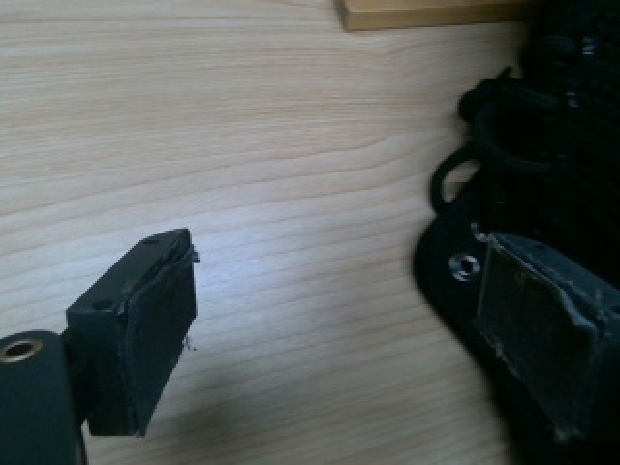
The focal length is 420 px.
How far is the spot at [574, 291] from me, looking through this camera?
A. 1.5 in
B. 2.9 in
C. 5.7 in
B. 2.9 in
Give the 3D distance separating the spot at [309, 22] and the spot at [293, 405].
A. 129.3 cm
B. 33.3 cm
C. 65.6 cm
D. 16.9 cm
D. 16.9 cm
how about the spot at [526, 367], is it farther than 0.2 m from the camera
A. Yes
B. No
B. No
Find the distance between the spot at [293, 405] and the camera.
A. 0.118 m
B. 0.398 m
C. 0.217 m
A. 0.118 m
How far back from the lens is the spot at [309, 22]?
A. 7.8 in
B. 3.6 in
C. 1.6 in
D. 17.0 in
A. 7.8 in
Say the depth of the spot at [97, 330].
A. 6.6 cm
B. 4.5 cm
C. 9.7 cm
A. 6.6 cm
